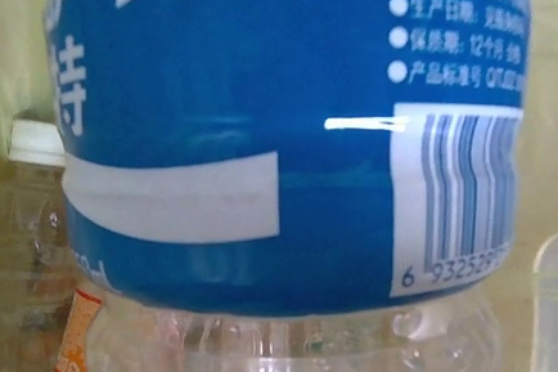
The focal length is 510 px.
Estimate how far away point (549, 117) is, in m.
0.15
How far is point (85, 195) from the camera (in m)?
0.07
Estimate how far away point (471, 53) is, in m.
0.06
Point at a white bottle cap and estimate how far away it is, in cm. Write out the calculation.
Position in the image: (35, 139)
Edges: (36, 164), (41, 122)
Size in pixels = √((41 − 36)² + (164 − 122)²) = 42 px
Physical size ≈ 2.1 cm
Depth = focal length × physical size / size in pixels = 510 × 2.1 / 42 = 25.5 cm
